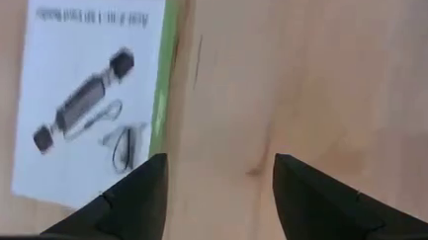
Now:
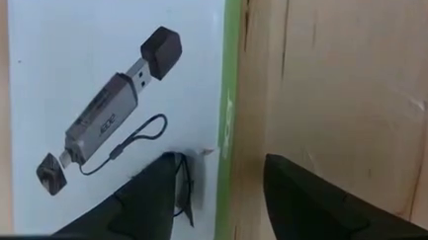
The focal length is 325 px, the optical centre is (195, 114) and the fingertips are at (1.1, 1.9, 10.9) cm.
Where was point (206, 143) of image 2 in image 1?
[143, 120]
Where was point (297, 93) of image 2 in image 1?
[203, 93]
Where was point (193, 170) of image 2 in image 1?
[134, 137]
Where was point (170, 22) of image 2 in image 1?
[129, 45]
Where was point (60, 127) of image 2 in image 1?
[53, 105]
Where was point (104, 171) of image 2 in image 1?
[79, 137]
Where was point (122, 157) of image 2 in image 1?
[91, 128]
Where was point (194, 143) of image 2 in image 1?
[137, 120]
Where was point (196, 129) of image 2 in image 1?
[138, 112]
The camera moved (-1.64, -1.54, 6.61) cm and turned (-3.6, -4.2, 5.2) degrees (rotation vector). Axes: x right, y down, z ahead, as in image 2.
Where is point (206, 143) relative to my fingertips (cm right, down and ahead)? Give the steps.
Match in image 1: (143, 120)
Lens distortion: small
Corrected for the turn = (143, 120) rotated by (3.6, 4.2, -5.2) degrees = (167, 103)
Disparity in y = 103 - 143 = -40 px
Pixels from centre = 103 - 114 = -11 px
Depth = (focal length * move down - pixels from centre * move ahead) / disparity = (325 * (-1.54) - (-11) * 6.61) / (-40) = (-500.5 - (-72.71)) / (-40) = -427.79 / (-40) = 10.7 cm
Right of the camera = (x - centre x) * depth / focal length = (206 - 195) * 10.7 / 325 = 0.4 cm
Down from the camera = (y - centre y) * depth / focal length = (143 - 114) * 10.7 / 325 = 1.0 cm
From the fingertips = (right, down, depth) - fingertips = (0.4, 1.0, 10.7) - (1.1, 1.9, 10.9) = (-0.7, -0.9, -0.2) cm
Is that point where the fingertips would close? yes
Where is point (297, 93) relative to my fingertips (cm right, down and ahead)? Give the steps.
Match in image 1: (203, 93)
Lens distortion: small
Corrected for the turn = (203, 93) rotated by (3.6, 4.2, -5.2) degrees = (224, 71)
Disparity in x = 224 - 297 = -73 px
Pixels from centre = 224 - 195 = 29 px
Depth = (focal length * move right - pixels from centre * move ahead) / disparity = (325 * (-1.64) - 29 * 6.61) / (-73) = (-533 - 191.69) / (-73) = -724.69 / (-73) = 9.9 cm
Right of the camera = (x - centre x) * depth / focal length = (297 - 195) * 9.9 / 325 = 3.1 cm
Down from the camera = (y - centre y) * depth / focal length = (93 - 114) * 9.9 / 325 = -0.6 cm
From the fingertips = (right, down, depth) - fingertips = (3.1, -0.6, 9.9) - (1.1, 1.9, 10.9) = (2.0, -2.5, -1.0) cm
Is that point where the fingertips would close? no
